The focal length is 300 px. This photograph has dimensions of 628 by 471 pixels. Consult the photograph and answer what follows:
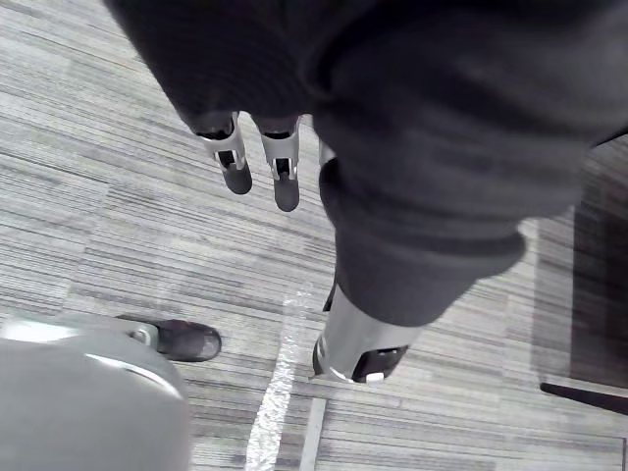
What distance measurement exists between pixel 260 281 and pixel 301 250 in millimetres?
107

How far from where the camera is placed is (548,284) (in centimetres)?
85.4

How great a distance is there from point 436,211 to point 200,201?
0.59 meters

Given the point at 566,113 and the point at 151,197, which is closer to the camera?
the point at 566,113

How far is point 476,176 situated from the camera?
0.199 feet

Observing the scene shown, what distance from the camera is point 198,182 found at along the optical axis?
1.964 feet

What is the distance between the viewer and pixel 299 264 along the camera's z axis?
0.64 meters

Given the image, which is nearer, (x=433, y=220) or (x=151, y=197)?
(x=433, y=220)

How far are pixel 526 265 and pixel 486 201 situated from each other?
0.95 metres

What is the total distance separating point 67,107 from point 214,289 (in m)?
0.42

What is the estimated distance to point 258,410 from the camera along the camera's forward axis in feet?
1.90

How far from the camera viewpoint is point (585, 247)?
93.0cm

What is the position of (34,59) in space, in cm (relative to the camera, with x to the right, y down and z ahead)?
(-51.7, -34.2, 54.1)

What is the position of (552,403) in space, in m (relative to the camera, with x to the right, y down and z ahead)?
(0.621, 0.416, 0.800)

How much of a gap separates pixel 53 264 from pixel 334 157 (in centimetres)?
62.9

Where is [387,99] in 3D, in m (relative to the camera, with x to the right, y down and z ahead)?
(0.013, -0.029, 0.060)

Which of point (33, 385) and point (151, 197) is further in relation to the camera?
point (151, 197)

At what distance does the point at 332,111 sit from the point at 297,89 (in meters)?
0.02

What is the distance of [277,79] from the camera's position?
7.8cm

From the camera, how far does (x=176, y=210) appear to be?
1.901ft

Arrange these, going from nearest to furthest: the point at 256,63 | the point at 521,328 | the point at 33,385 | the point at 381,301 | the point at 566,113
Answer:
1. the point at 566,113
2. the point at 256,63
3. the point at 381,301
4. the point at 33,385
5. the point at 521,328

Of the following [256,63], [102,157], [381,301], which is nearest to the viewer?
[256,63]

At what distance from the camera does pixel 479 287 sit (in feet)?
2.54
